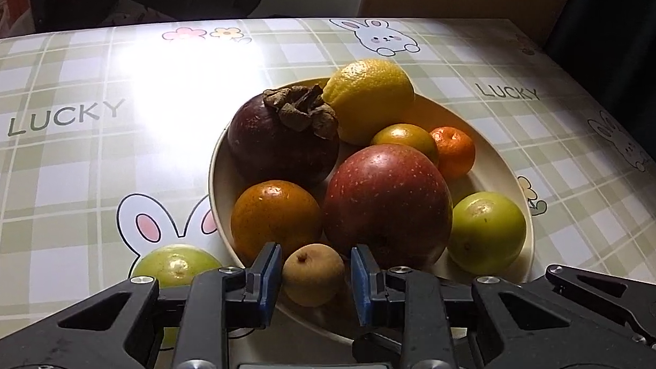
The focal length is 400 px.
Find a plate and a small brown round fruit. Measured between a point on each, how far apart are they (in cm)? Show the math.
Plate: pixel (335, 321), depth ~ 17.0 cm
Small brown round fruit: pixel (314, 270), depth ~ 14.0 cm
Difference in the image plane ~ 3.4 cm
Depth difference = 17.0 - 14.0 = 3.0 cm
Straight-line distance = sqrt(difference in the image plane**2 + depth difference**2) = sqrt(3.4**2 + 3.0**2) = 4.5 cm
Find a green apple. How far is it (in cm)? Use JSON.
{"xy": [489, 227], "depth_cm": 19.3}
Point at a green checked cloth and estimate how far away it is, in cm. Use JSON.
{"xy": [22, 142], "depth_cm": 22.1}
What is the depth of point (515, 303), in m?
0.084
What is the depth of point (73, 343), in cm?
6.1
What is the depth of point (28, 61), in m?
0.280
